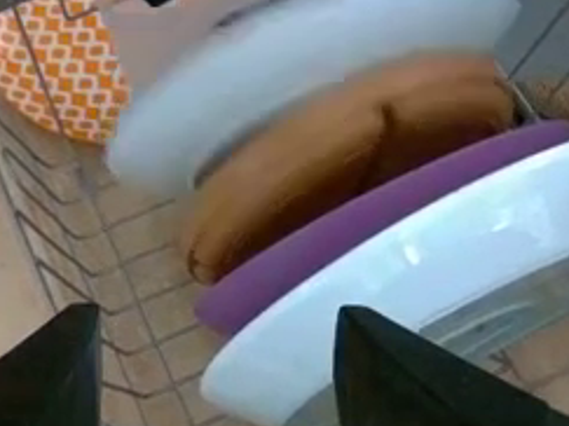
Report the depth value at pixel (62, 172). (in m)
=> 0.504
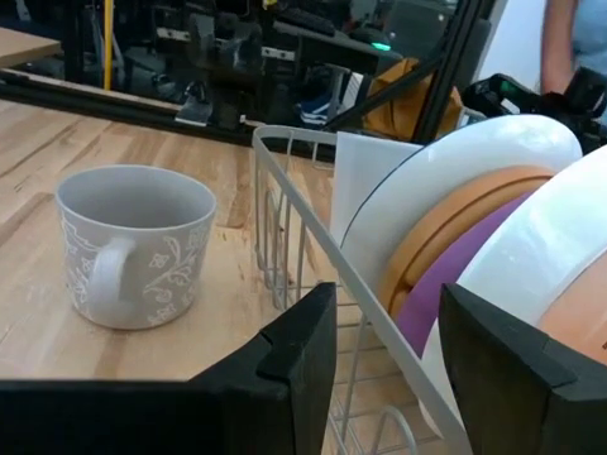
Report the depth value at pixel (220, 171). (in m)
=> 0.627
